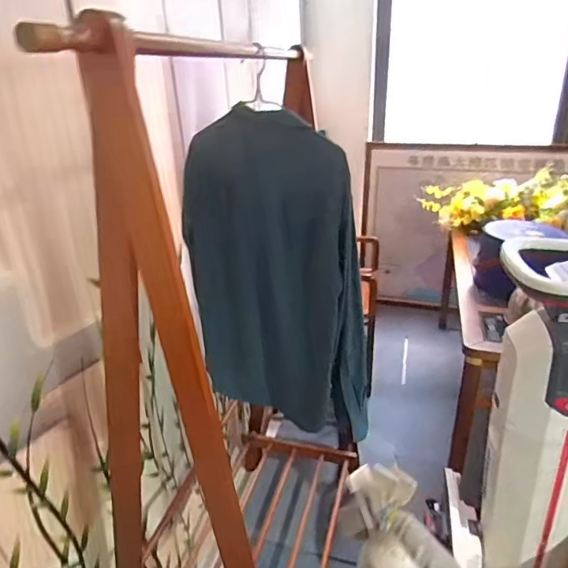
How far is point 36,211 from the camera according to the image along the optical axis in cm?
79.8

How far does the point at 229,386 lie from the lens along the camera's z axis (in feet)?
4.26

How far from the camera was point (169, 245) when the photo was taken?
1.809 ft

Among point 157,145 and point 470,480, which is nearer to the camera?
point 157,145

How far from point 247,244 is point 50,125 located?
471 millimetres

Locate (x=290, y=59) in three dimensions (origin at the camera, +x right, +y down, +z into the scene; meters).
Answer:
(0.017, -0.585, 1.236)

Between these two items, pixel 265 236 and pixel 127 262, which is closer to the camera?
pixel 127 262

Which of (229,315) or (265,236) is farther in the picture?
(229,315)

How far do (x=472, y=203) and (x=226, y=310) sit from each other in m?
1.61

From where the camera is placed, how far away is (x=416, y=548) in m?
0.29

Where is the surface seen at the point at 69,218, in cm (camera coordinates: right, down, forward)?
(-38.9, -11.9, 85.8)

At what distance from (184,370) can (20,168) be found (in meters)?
0.45

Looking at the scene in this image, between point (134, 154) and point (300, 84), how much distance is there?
87.3 cm

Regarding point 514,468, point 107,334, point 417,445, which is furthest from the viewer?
point 417,445

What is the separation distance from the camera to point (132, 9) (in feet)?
3.57

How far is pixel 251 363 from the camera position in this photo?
4.088ft

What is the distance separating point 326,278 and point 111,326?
49.5 cm

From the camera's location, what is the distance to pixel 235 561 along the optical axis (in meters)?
0.75

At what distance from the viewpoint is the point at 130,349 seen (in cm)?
66.0

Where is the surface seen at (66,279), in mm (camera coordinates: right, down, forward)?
(-404, -8, 881)

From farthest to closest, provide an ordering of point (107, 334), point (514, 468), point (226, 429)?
point (226, 429) > point (514, 468) > point (107, 334)

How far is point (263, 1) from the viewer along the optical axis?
217.9 centimetres

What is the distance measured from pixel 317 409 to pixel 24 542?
64.6 cm
